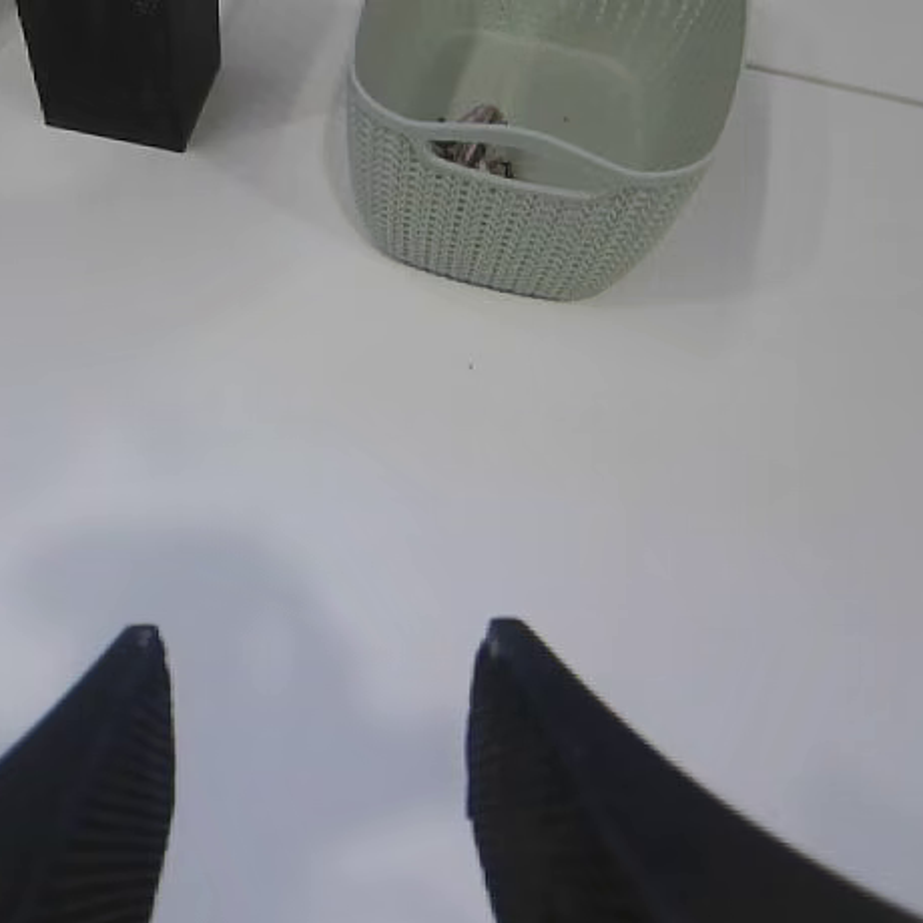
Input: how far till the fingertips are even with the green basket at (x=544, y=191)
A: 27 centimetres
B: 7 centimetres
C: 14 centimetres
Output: A
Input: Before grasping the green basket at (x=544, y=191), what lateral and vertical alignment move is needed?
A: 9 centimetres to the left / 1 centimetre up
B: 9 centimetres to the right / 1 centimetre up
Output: B
